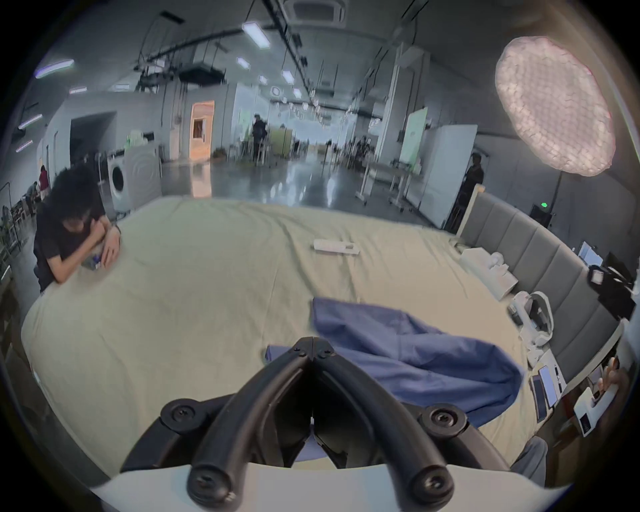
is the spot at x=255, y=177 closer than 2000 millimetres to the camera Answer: No
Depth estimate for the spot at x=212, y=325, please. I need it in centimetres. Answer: 31.9
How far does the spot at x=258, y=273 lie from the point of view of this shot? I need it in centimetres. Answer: 47.6
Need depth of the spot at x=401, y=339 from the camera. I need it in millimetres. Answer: 334
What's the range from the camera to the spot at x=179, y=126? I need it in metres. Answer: 4.509
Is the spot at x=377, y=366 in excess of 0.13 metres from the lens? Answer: Yes
